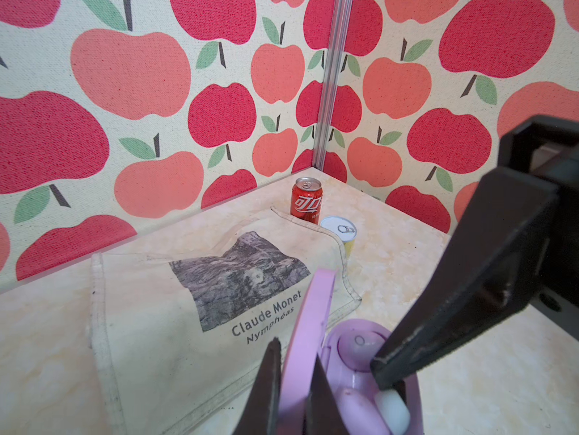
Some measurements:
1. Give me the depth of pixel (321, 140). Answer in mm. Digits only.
857
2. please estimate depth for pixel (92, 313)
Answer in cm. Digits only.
25.3
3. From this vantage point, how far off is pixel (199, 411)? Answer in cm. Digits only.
27.7
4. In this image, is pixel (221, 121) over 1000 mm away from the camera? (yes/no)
no
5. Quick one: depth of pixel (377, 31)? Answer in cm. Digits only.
63.8
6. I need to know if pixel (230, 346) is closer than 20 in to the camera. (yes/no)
yes
